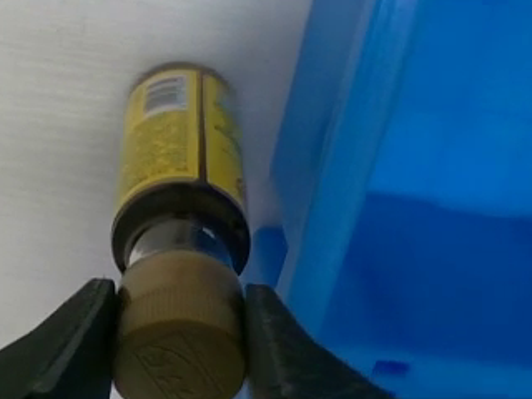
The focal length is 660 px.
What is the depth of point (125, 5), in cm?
24.2
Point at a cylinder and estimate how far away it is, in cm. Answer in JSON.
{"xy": [180, 230], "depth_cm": 15.6}
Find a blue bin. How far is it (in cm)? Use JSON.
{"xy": [509, 168], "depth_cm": 27.6}
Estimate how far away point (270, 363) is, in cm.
9.8
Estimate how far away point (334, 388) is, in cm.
8.5
